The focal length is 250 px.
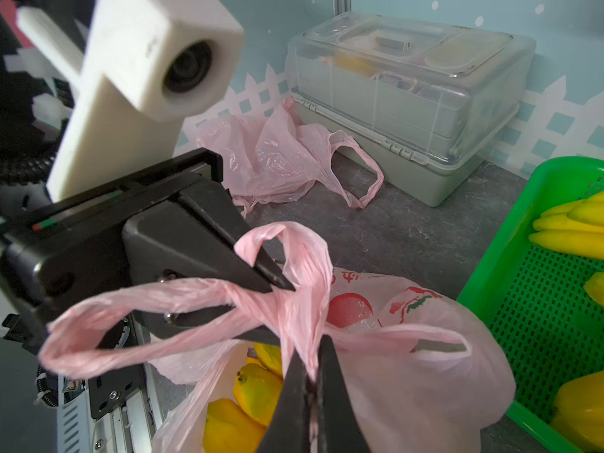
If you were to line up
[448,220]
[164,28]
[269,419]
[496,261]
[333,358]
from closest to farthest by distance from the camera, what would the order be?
1. [164,28]
2. [333,358]
3. [269,419]
4. [496,261]
5. [448,220]

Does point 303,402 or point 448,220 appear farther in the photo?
point 448,220

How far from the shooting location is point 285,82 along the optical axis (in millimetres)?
698

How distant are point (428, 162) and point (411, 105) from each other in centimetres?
8.5

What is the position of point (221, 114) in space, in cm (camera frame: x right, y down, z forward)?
(-20.2, -26.5, 63.9)

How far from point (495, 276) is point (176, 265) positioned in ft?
1.254

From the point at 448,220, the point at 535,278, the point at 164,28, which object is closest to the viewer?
the point at 164,28

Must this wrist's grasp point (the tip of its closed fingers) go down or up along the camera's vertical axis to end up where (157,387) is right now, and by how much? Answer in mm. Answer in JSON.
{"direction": "down", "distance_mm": 167}

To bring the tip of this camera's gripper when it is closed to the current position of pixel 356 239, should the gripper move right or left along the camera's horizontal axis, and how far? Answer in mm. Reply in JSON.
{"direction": "right", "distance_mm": 97}

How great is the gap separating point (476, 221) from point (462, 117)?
0.626 feet

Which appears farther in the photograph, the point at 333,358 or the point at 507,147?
the point at 507,147

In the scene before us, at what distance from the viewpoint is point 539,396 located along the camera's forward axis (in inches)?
11.56

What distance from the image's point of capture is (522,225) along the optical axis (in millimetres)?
347

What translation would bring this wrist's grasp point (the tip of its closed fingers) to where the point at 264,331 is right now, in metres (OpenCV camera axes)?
(-0.019, -0.008, 0.009)

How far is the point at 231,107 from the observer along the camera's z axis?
644 mm

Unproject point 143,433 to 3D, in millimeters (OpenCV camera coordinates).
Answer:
(-207, 254, 348)

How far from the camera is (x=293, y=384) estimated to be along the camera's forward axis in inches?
2.91

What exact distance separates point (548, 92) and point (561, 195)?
17.4 cm

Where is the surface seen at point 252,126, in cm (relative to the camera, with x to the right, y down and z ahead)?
(-11.8, -22.6, 60.9)

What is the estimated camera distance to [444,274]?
40.0 centimetres

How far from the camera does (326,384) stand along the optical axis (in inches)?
2.89

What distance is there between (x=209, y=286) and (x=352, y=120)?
18.52 inches

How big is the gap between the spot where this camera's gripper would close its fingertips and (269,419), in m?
0.126

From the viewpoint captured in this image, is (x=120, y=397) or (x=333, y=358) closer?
(x=333, y=358)

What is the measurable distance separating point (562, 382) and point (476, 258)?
169 mm

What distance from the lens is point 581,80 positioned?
38.2 centimetres

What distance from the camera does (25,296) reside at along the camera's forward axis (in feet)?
0.314
